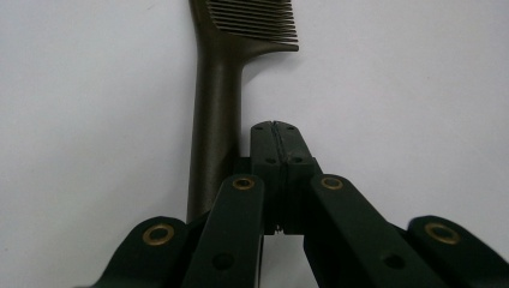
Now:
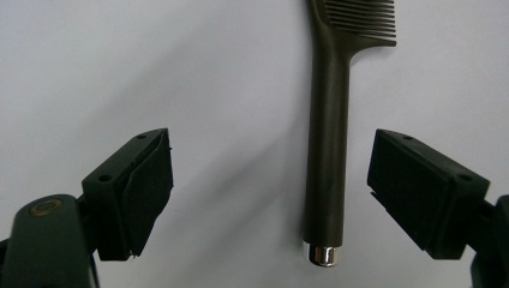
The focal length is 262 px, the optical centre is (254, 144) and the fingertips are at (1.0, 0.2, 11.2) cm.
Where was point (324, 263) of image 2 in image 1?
out of view
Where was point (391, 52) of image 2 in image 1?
[296, 62]
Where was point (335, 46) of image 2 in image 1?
[222, 50]
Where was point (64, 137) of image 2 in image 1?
out of view
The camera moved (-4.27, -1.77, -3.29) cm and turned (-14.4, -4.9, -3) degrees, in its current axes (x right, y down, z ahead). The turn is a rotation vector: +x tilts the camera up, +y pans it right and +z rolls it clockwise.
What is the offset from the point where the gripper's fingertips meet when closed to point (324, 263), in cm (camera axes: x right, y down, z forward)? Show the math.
In image 1: out of view, so can't triangulate
Depth ≈ 12.0 cm
Right of the camera = (x − centre x) × depth / focal length = (324 − 254) × 12.0 / 262 = 3.2 cm
Down from the camera = (y − centre y) × depth / focal length = (263 − 144) × 12.0 / 262 = 5.5 cm
Offset = (right, down, depth) − fingertips = (3.2, 5.5, 12.0) − (1.0, 0.2, 11.2) = (2.2, 5.3, 0.8) cm
Would closing now pinch that exact spot? no
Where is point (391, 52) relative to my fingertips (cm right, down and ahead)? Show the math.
In image 1: (296, 62)
Lens distortion: small
Without the rotation = (296, 62) rotated by (14.4, 4.9, 3) degrees = (333, -17)
Shift in y = -17 − 52 = -69 px
Pixels from centre = -17 − 144 = -161 px
Depth = (focal length × move down − pixels from centre × move ahead) / shift = (262 × (-1.77) − (-161) × (-3.29)) / (-69) = (-463.74 − 529.69) / (-69) = -993.43 / (-69) = 14.4 cm
Right of the camera = (x − centre x) × depth / focal length = (391 − 254) × 14.4 / 262 = 7.5 cm
Down from the camera = (y − centre y) × depth / focal length = (52 − 144) × 14.4 / 262 = -5.1 cm
Offset = (right, down, depth) − fingertips = (7.5, -5.1, 14.4) − (1.0, 0.2, 11.2) = (6.5, -5.3, 3.2) cm
Would closing now pinch that exact spot? no
